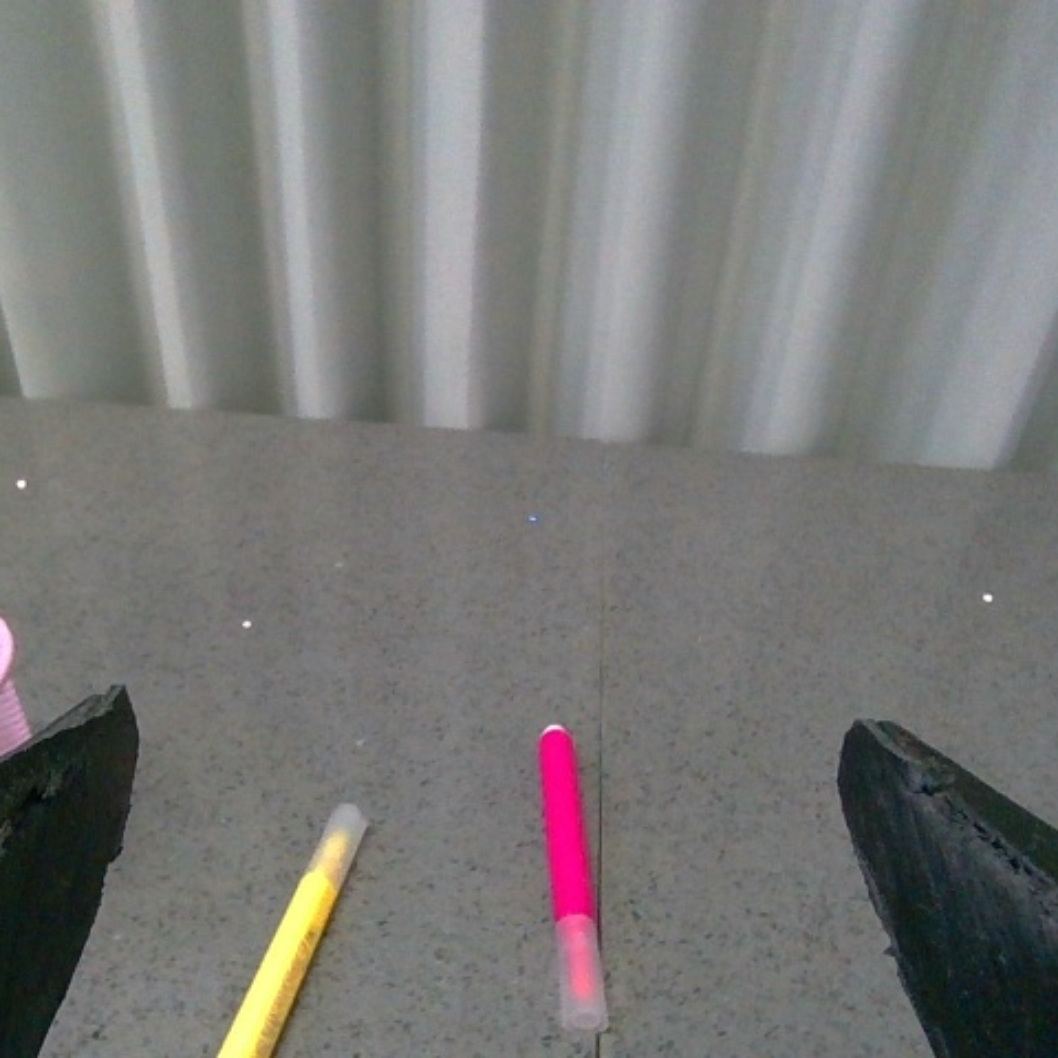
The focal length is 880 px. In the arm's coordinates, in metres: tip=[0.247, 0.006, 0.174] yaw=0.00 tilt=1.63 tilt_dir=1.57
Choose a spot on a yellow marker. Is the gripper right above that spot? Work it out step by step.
Yellow marker: at (274, 990)
Going straight down, the gripper lands: below the image
Gap right in the image ≈ -0.063 m
Gap up in the image ≈ 0.114 m
Image right, in the arm's axes = (cos(yaw), sin(yaw)) = (cos(0.00), sin(0.00)) = (1.000, 0.000)
Image up, in the arm's axes = (-sin(yaw), cos(yaw)) = (0.000, 1.000)
Move = gap right × image right + gap up × image up = -0.063 × (1.000, 0.000) + 0.114 × (0.000, 1.000) = (-0.063, 0.114) m
New position = tip + move = (0.247, 0.006) + (-0.063, 0.114) = (0.184, 0.120) m
Length of the move = √((-0.063)² + 0.114²) = 0.130 m
Lined up (within 0.02 m)? 0.130 ≥ 0.02, so no
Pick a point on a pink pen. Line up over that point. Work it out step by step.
Pink pen: at (574, 904)
Going straight down, the gripper lands: below the image
Gap right in the image ≈ 0.043 m
Gap up in the image ≈ 0.150 m
Image right, in the arm's axes = (cos(yaw), sin(yaw)) = (cos(0.00), sin(0.00)) = (1.000, 0.000)
Image up, in the arm's axes = (-sin(yaw), cos(yaw)) = (0.000, 1.000)
Move = gap right × image right + gap up × image up = 0.043 × (1.000, 0.000) + 0.150 × (0.000, 1.000) = (0.043, 0.150) m
New position = tip + move = (0.247, 0.006) + (0.043, 0.150) = (0.290, 0.156) m
Length of the move = √(0.043² + 0.150²) = 0.156 m
Lined up before the move (within 0.02 m)? 0.156 ≥ 0.02, so no
